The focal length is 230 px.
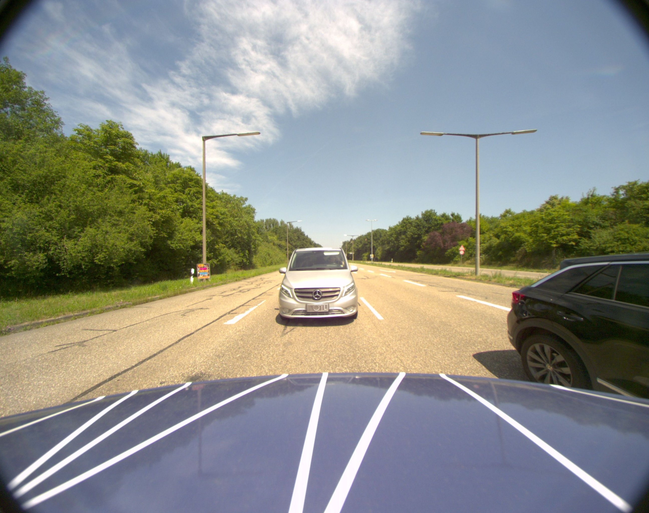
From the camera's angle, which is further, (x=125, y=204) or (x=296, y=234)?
(x=296, y=234)

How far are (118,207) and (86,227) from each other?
7.77 ft

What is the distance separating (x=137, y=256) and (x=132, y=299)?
4462 millimetres

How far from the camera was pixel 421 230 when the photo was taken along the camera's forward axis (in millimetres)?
55171

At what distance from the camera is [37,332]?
17.8 ft

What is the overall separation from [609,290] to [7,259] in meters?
14.7

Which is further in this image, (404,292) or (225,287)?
(225,287)

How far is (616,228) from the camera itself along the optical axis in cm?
2020

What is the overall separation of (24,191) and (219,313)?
31.8 feet

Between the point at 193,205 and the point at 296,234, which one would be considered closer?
the point at 193,205

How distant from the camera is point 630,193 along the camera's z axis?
2111cm

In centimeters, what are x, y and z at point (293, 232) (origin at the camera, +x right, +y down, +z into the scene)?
(-1105, -934, 7890)

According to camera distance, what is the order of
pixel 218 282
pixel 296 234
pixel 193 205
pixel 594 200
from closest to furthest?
1. pixel 218 282
2. pixel 193 205
3. pixel 594 200
4. pixel 296 234

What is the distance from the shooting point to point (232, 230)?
2961cm

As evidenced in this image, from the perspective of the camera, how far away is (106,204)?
1083 centimetres

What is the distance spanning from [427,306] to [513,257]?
30.8 metres

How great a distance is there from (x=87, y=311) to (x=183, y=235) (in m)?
9.79

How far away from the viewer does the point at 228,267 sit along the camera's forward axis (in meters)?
28.0

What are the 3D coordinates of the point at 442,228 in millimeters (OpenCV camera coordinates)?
(23834, -6311, 46704)

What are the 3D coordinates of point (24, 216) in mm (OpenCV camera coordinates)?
(-11451, -1622, 8649)

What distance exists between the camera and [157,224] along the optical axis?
14174 mm

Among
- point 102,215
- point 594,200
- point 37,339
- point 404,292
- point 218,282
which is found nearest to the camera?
point 37,339

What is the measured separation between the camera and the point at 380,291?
10.7 metres
